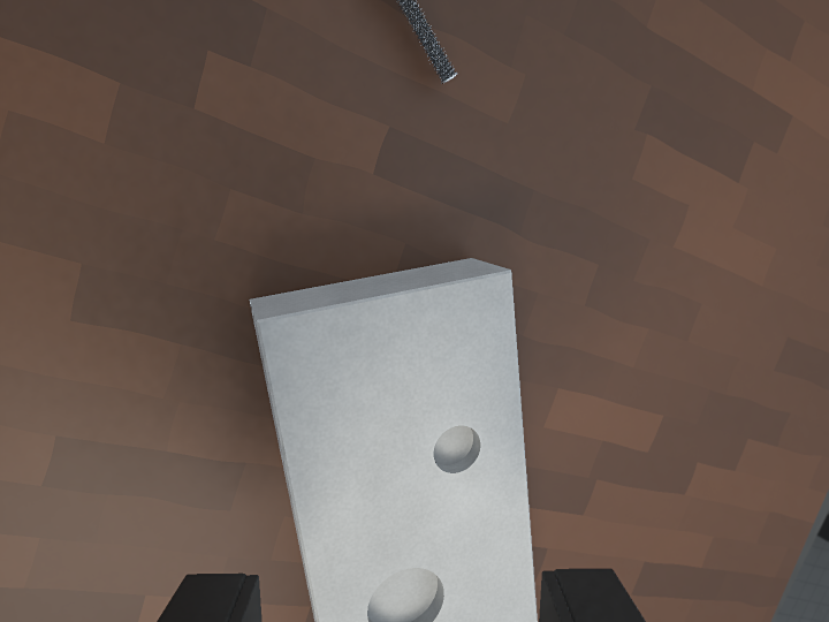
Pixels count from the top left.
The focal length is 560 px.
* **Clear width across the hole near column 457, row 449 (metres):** 0.011 m
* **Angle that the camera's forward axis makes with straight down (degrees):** 23°
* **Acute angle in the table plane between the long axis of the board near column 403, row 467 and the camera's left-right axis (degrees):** 83°
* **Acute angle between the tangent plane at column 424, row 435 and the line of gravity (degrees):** 90°
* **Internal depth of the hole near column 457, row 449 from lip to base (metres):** 0.004 m
